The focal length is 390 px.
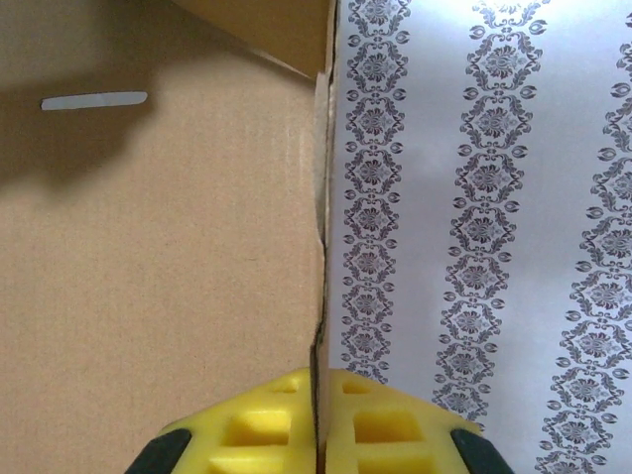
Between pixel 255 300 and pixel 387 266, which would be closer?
pixel 255 300

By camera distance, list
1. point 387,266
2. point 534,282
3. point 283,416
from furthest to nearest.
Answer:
point 387,266 > point 534,282 > point 283,416

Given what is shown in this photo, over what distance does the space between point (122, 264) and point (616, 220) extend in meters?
0.463

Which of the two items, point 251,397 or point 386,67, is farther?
point 386,67

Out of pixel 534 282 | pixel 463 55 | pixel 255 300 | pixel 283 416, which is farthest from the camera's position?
pixel 534 282

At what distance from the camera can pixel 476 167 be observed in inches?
17.16

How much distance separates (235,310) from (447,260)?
407mm

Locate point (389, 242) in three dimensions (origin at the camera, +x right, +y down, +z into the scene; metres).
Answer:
(0.093, 0.007, 0.496)

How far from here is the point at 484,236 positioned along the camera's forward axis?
0.451 m

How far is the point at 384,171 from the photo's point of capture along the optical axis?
0.475 meters

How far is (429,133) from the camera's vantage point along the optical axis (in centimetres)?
44.5

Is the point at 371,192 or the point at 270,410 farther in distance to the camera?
the point at 371,192

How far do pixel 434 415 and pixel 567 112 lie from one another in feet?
1.400

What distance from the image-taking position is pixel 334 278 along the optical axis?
21.19 inches

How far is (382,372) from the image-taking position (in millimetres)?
549

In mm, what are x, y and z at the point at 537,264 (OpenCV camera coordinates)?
(250, 31, 437)

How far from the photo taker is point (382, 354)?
21.33 inches

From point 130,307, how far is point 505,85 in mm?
424

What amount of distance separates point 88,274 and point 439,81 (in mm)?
413

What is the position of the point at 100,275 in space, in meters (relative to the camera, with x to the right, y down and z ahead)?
(-0.065, 0.012, 0.117)

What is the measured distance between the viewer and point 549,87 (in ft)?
1.283

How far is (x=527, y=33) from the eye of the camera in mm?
387

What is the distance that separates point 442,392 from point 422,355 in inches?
2.31
